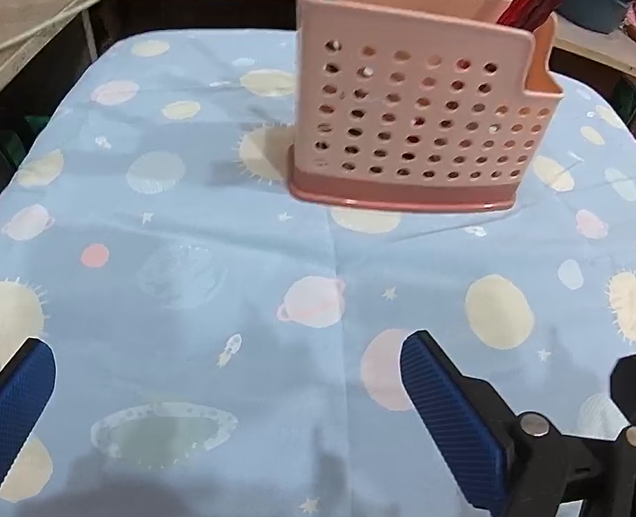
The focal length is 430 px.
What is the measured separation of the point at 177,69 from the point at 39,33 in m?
0.153

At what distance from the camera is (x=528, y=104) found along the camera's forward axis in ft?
0.794

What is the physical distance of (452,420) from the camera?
91 mm

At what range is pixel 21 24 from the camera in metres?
0.326

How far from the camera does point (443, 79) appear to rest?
22.4 centimetres

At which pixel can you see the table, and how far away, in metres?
(194, 290), 0.248 metres

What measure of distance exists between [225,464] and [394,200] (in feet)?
0.670

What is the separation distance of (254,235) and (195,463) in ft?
0.486

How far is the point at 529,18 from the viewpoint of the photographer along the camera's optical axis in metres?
0.201

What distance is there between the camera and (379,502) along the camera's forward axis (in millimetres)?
191

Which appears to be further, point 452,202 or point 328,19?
point 452,202

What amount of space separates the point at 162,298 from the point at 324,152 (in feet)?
0.451

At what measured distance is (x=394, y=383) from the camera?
0.754 feet

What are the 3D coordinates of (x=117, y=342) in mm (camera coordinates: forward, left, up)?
(220, 111, -50)

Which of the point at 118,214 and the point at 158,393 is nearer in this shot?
the point at 158,393

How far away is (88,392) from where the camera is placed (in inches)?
7.89

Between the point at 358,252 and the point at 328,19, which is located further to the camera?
the point at 358,252

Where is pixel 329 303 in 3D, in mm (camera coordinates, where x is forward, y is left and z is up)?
(255, -7, -26)
